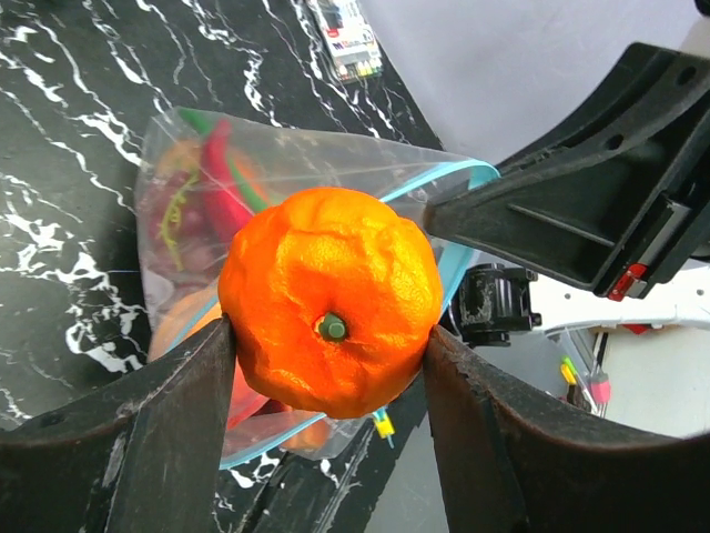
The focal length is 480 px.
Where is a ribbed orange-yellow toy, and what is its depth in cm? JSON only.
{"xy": [331, 293], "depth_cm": 12.8}
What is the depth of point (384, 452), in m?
0.53
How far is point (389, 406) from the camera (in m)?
0.54
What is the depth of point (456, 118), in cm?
71.3
